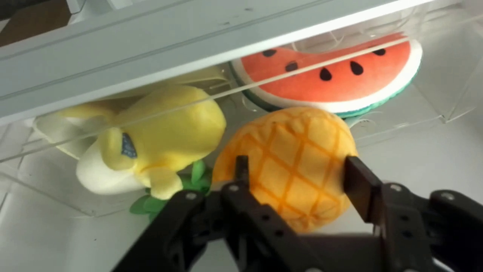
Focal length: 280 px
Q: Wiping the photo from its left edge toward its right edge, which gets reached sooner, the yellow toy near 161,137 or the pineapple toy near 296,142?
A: The yellow toy.
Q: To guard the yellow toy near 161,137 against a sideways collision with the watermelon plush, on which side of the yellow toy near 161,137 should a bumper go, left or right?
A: Right.
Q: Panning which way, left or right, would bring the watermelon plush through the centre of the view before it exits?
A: Right.
